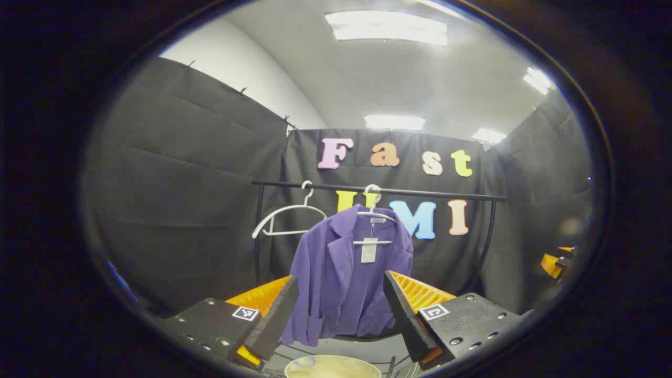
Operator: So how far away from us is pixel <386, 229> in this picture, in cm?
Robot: The depth is 54.8 centimetres.
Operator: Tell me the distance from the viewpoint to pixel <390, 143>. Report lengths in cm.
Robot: 137.8 centimetres.
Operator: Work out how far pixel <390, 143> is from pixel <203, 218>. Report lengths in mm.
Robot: The distance is about 1595 millimetres.
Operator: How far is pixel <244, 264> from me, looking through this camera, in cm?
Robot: Roughly 100.4 centimetres from the viewpoint.
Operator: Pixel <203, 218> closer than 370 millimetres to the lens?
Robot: nope
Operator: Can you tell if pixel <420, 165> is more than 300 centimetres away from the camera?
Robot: nope
